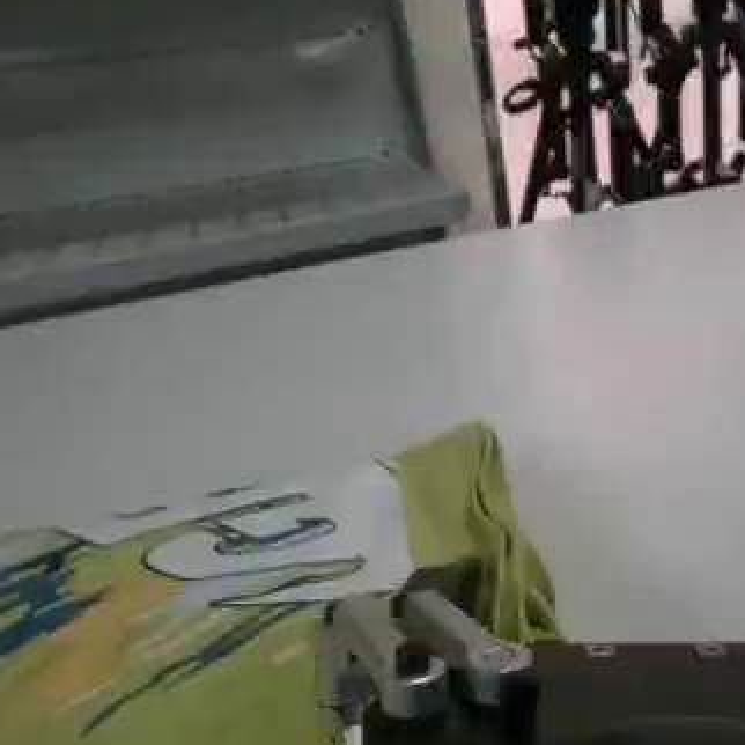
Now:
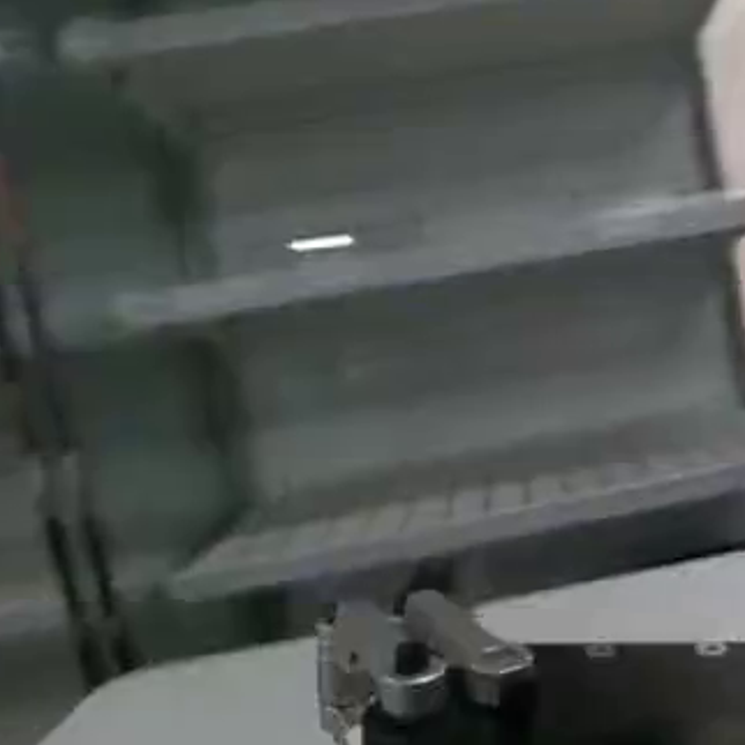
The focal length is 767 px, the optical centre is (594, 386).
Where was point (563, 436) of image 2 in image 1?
[211, 183]
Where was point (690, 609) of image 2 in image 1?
[222, 317]
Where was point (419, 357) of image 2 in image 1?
[4, 79]
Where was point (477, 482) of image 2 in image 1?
[92, 236]
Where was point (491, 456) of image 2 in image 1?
[119, 205]
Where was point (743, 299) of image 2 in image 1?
[413, 35]
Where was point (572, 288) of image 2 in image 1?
[204, 4]
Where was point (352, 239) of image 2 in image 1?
out of view
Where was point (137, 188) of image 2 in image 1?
out of view
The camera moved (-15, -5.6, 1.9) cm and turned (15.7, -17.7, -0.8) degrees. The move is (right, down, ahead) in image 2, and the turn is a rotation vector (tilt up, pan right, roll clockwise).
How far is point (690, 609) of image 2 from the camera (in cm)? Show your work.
Same point in image 1: (222, 317)
Lens distortion: small
Corrected for the turn = (222, 317) rotated by (-15.7, 17.7, 0.8) degrees = (482, 524)
Parallax in x = 482 - 690 = -208 px
Pixels from centre = 482 - 594 = -112 px
Depth = (focal length * move right - pixels from centre * move ahead) / parallax = (767 * (-15) - (-112) * 1.9) / (-208) = (-11505 - (-212.8)) / (-208) = -11292.2 / (-208) = 54.3 cm
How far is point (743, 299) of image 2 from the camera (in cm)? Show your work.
Same point in image 1: (413, 35)
Lens distortion: small
Corrected for the turn = (413, 35) rotated by (-15.7, 17.7, 0.8) degrees = (662, 271)
Parallax in x = 662 - 743 = -81 px
Pixels from centre = 662 - 594 = 68 px
Depth = (focal length * move right - pixels from centre * move ahead) / parallax = (767 * (-15) - 68 * 1.9) / (-81) = (-11505 - 129.2) / (-81) = -11634.2 / (-81) = 143.6 cm
